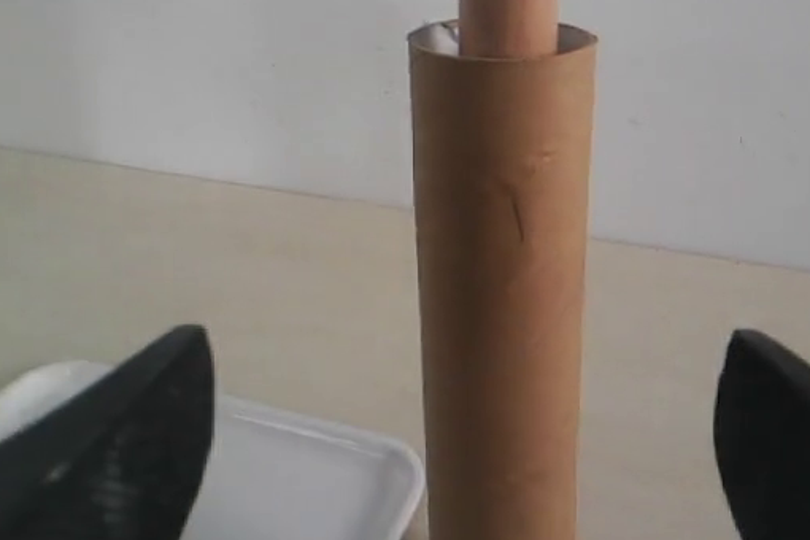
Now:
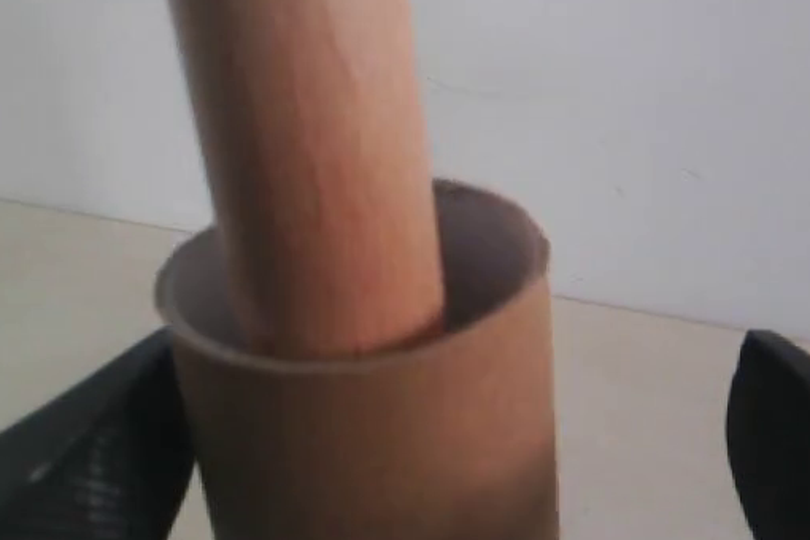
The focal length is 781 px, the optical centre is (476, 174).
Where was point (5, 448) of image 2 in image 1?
on the gripper
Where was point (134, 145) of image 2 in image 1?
[137, 94]
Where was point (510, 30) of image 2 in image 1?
hidden
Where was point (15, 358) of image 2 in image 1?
[44, 268]
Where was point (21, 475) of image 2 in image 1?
on the gripper
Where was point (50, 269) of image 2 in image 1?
[58, 201]
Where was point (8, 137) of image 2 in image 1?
[9, 85]
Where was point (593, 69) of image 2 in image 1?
hidden
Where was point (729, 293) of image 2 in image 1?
[659, 220]
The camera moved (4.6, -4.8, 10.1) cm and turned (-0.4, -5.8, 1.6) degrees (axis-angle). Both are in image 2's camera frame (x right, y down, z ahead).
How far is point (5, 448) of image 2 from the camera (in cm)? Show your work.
Match in image 1: it moves with the camera, so can't triangulate
Depth ≈ 8.0 cm
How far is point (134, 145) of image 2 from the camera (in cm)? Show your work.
Match in image 1: (137, 94)
Lens distortion: small
With the camera's turn undone = (137, 94) rotated by (0.4, 5.8, -1.6) degrees = (225, 100)
Disparity in x = 225 − 134 = 91 px
Pixels from centre = 225 − 476 = -251 px
Depth = (focal length × move right − pixels from centre × move ahead) ÷ disparity = (781 × 4.6 − (-251) × 10.1) ÷ 91 = (3592.6 − (-2535.1)) ÷ 91 = 6127.7 ÷ 91 = 67.3 cm
